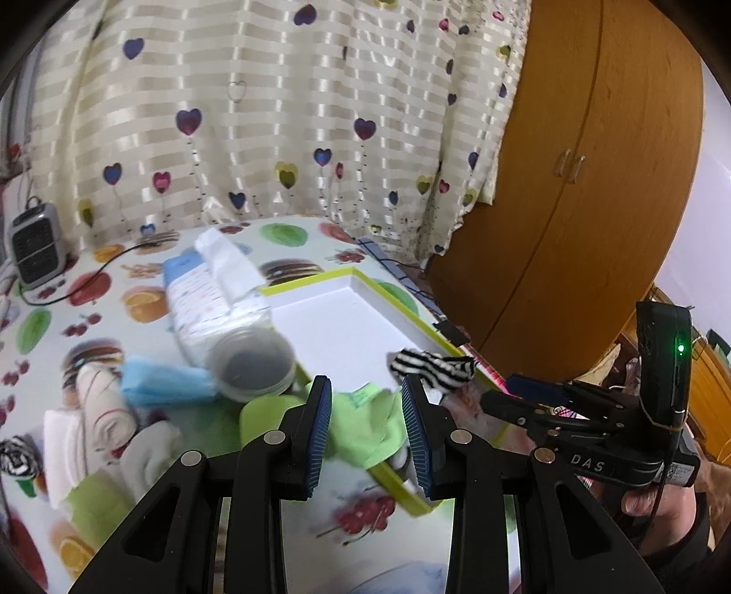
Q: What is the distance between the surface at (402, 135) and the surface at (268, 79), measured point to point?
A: Roughly 42.4 centimetres in a straight line.
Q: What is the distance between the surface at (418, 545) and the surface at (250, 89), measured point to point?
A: Roughly 75.0 centimetres in a straight line.
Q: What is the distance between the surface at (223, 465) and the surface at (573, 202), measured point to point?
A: Roughly 97.0 centimetres in a straight line.
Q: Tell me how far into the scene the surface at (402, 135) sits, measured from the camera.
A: I'd say 70.6 centimetres.
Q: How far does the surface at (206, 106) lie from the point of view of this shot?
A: Depth: 40.7 centimetres.
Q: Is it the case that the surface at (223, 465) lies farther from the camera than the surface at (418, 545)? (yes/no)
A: No.
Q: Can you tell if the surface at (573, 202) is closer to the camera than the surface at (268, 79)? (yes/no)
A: No.
